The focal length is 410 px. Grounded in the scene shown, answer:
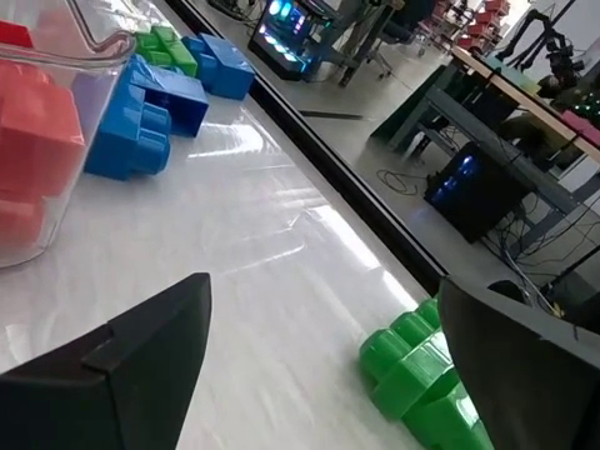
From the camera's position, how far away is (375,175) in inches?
107.41

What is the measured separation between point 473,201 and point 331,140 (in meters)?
1.027

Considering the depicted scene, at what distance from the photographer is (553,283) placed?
9.199 feet

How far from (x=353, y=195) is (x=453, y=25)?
4.630 meters

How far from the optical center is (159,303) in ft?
0.267

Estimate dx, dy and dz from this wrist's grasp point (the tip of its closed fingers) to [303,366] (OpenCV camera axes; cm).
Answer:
(-0.6, 5.9, 10.9)

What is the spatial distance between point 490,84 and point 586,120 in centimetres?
62.0

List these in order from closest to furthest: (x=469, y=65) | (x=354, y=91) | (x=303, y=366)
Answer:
(x=303, y=366)
(x=469, y=65)
(x=354, y=91)

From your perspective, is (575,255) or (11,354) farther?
(575,255)

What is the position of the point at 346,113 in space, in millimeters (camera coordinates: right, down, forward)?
(383, -921, 3318)

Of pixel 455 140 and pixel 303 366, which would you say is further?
pixel 455 140

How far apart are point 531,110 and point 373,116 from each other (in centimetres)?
131.5

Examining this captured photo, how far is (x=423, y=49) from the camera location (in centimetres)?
460.8

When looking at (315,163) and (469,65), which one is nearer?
(315,163)

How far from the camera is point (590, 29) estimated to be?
11.600ft

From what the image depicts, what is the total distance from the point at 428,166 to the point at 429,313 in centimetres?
330.6

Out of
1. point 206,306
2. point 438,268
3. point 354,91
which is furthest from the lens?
point 354,91

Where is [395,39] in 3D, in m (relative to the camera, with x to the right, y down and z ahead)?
(0.901, -1.753, 3.802)

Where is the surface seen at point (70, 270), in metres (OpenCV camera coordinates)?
(-0.110, 0.022, 0.189)

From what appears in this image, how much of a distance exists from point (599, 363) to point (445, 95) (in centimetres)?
311.4

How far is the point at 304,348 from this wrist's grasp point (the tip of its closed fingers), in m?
0.129

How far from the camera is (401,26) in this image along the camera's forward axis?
12.250 feet

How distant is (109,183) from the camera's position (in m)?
0.241

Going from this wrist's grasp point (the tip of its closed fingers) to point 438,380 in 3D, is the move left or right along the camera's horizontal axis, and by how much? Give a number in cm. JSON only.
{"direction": "right", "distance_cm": 6.6}

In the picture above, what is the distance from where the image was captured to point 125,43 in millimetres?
141

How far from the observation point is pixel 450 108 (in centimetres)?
282.6

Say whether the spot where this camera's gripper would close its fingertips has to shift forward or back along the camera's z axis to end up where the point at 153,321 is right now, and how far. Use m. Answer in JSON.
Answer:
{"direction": "back", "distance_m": 0.038}
